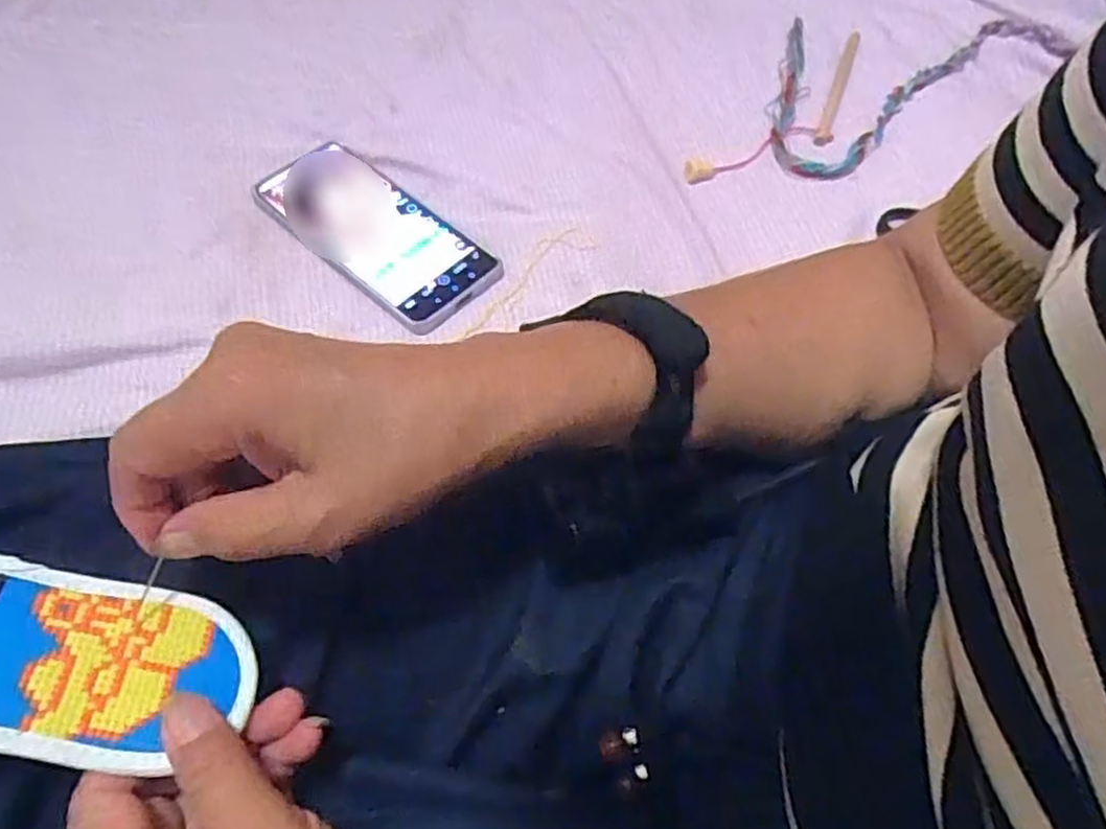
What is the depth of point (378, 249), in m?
0.495
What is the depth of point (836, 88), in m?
0.605
